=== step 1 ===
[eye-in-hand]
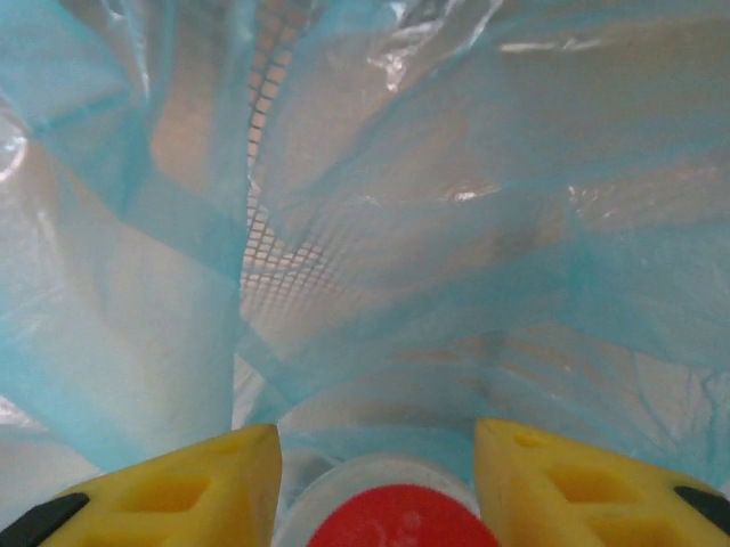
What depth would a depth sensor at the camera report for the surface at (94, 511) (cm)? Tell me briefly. Looks like 6.0 centimetres.
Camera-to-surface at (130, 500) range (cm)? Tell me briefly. 6.4 centimetres.
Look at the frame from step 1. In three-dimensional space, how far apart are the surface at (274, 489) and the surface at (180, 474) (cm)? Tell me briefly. Around 2.5 centimetres.
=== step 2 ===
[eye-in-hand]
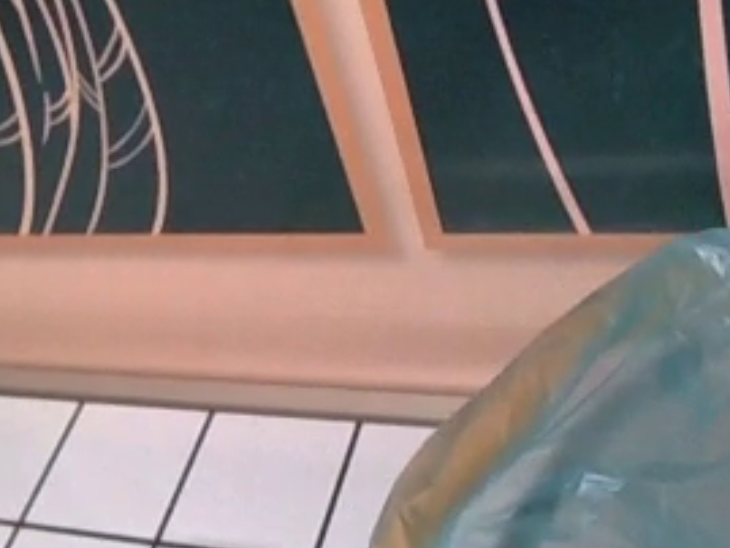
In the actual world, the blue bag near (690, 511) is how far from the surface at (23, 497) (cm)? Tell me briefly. My estimate is 51.0 centimetres.
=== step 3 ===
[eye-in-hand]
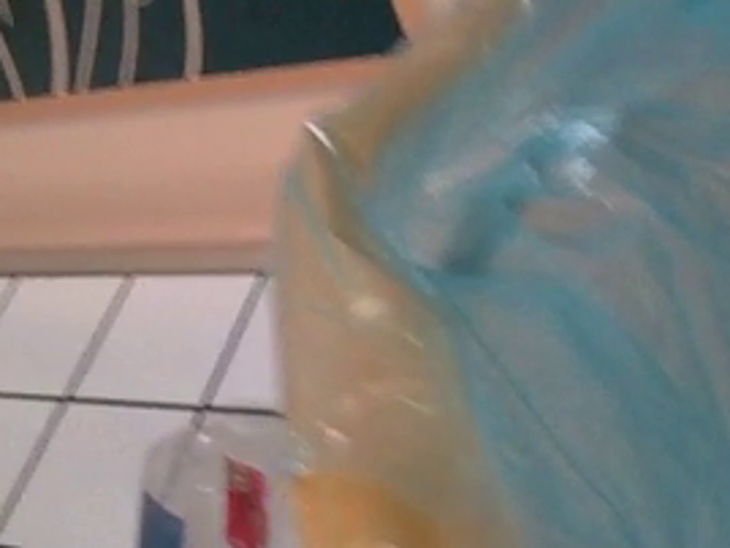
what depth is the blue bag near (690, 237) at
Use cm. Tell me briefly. Approximately 20.2 centimetres.
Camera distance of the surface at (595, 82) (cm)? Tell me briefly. It's roughly 19.0 centimetres from the lens.
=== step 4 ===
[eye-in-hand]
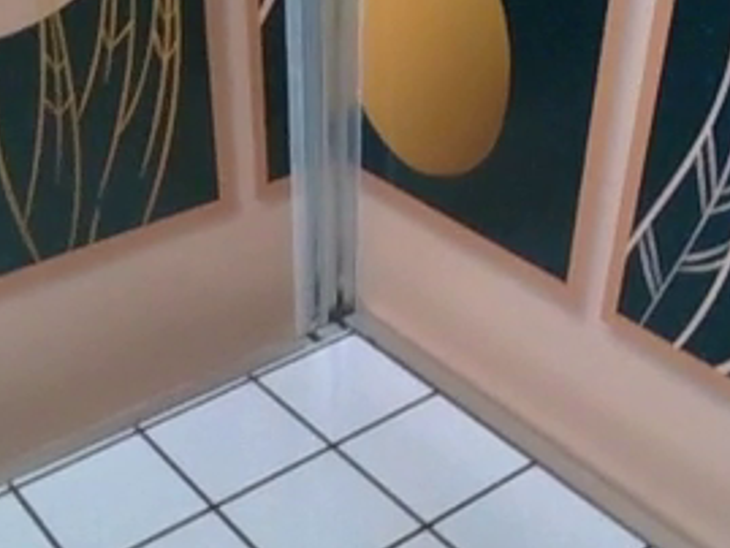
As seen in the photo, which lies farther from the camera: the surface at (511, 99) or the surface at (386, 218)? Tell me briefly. The surface at (386, 218).
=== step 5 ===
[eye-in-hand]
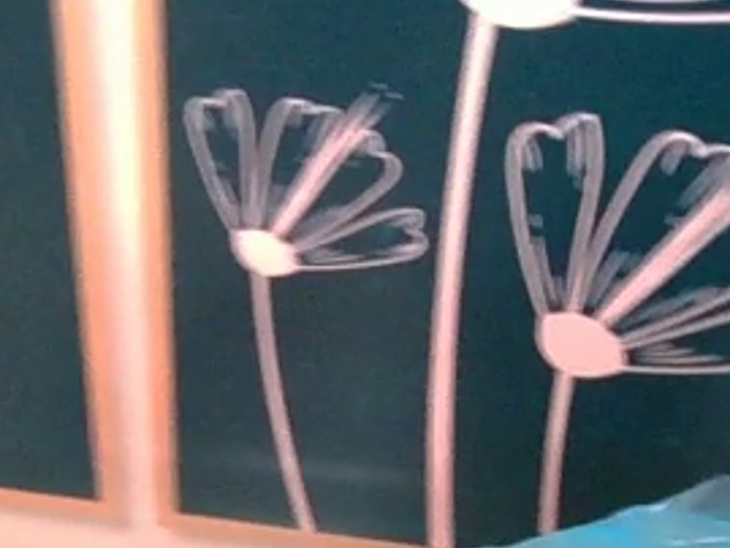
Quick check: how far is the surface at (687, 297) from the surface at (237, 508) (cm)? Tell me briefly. It comes to 25.3 centimetres.
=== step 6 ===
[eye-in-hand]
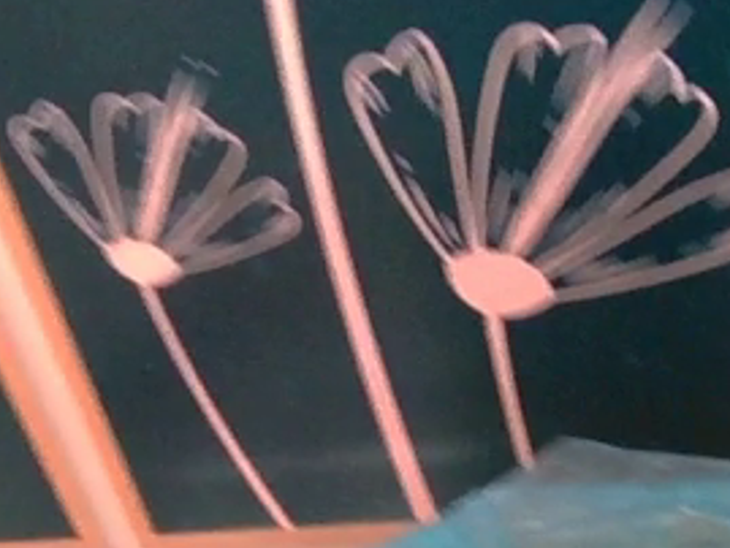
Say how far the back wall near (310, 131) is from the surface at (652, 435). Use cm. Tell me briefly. Estimated: 20.5 centimetres.
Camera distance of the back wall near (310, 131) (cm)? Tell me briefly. It's 41.4 centimetres away.
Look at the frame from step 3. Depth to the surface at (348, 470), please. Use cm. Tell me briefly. Estimated at 13.1 centimetres.
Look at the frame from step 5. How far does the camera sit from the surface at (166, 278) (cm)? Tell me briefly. Its depth is about 50.1 centimetres.
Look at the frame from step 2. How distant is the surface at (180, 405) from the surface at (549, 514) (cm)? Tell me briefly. ~48.5 centimetres
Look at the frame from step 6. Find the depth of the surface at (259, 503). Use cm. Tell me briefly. Maybe 52.7 centimetres.
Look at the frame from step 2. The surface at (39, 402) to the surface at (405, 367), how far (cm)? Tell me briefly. About 25.8 centimetres.
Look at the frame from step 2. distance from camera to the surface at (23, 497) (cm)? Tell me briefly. 65.9 centimetres, roughly.
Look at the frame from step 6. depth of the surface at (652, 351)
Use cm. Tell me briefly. 45.6 centimetres.
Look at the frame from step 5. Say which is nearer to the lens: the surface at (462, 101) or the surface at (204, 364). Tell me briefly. The surface at (462, 101) is in front.
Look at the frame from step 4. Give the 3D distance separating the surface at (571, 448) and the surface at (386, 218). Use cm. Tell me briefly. Close to 23.4 centimetres.
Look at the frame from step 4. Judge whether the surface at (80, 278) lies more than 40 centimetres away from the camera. yes
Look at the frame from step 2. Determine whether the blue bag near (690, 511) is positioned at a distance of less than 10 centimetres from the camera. no
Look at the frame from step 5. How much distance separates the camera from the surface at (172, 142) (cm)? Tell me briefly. 46.9 centimetres or so.
